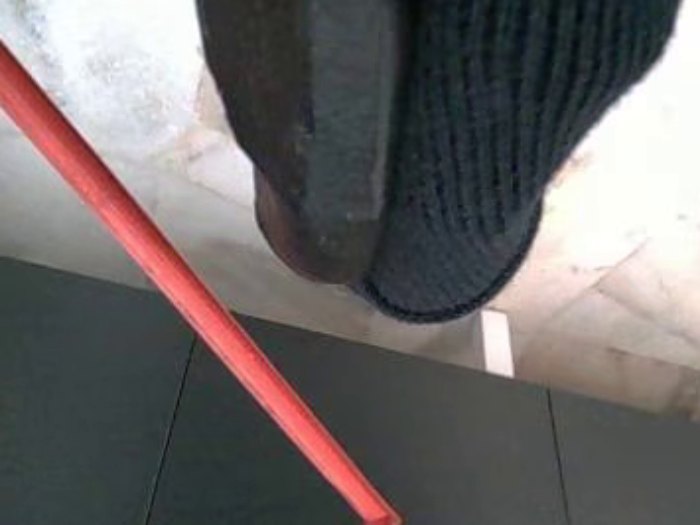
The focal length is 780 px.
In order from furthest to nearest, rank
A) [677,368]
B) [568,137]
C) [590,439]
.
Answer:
[677,368]
[590,439]
[568,137]

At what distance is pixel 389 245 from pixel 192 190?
2.917 feet

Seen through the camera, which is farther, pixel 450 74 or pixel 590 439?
pixel 590 439

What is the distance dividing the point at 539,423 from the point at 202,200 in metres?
0.47

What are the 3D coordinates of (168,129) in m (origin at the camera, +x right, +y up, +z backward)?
(-0.203, 0.146, -0.899)

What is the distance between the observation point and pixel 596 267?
984mm

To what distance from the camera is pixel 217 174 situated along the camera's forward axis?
929 millimetres

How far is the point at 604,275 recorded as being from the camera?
993mm

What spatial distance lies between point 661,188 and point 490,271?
0.91 metres

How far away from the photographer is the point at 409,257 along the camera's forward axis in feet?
0.25

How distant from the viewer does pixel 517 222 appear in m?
0.07

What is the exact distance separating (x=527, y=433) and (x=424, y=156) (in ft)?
2.57

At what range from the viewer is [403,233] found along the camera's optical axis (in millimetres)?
74

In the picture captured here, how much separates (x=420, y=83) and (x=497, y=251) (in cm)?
1.8

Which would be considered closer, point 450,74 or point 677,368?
point 450,74

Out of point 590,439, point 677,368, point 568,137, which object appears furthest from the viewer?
point 677,368

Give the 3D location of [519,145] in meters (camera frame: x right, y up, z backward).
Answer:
(0.014, 0.010, -0.068)

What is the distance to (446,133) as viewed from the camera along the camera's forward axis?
69 millimetres

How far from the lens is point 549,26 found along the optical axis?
66mm

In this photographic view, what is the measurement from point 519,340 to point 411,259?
101.7 centimetres

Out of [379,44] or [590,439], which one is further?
[590,439]

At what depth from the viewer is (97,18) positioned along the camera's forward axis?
83.4 cm

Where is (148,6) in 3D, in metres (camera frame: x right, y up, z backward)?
(-0.203, 0.255, -0.824)
